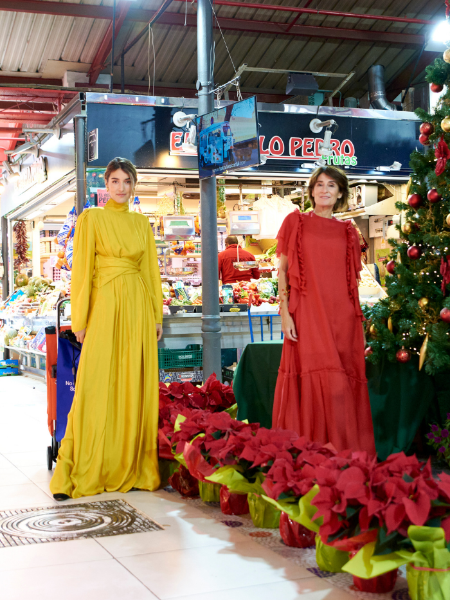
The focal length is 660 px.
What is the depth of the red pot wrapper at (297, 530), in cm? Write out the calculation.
Opposite edges: (279, 521), (314, 545)
True span ≈ 16.6 cm
Span in pixels = √((314 − 279)² + (545 − 521)²) = 42 px
Depth = focal length × true span ÷ span in pixels = 660 × 16.6 ÷ 42 = 260.9 cm
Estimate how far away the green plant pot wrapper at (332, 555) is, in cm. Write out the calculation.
Opposite edges: (316, 534), (341, 572)
True span ≈ 15.5 cm
Span in pixels = √((341 − 316)² + (572 − 534)²) = 45 px
Depth = focal length × true span ÷ span in pixels = 660 × 15.5 ÷ 45 = 227.3 cm
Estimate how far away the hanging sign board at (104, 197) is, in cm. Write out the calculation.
Opposite edges: (102, 188), (102, 206)
True span ≈ 19.0 cm
Span in pixels = 206 − 188 = 18 px
Depth = focal length × true span ÷ span in pixels = 660 × 19.0 ÷ 18 = 696.7 cm
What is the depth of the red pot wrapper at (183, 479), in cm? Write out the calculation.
Opposite edges: (173, 472), (198, 494)
True span ≈ 17.0 cm
Span in pixels = √((198 − 173)² + (494 − 472)²) = 33 px
Depth = focal length × true span ÷ span in pixels = 660 × 17.0 ÷ 33 = 340.0 cm
